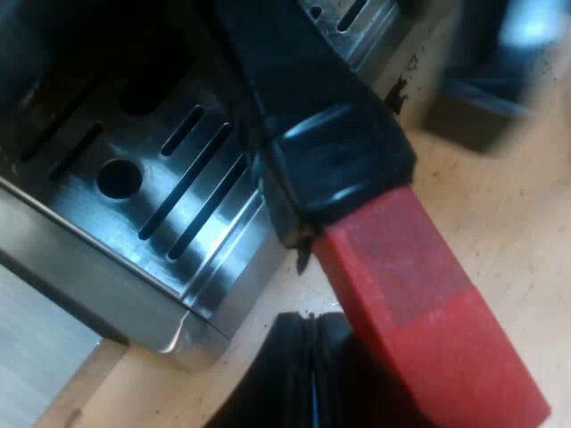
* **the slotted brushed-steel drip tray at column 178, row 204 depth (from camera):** 23.9 cm
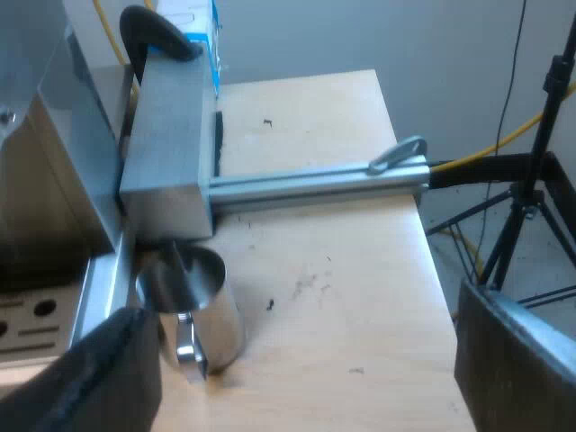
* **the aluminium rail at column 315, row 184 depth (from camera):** 60.4 cm
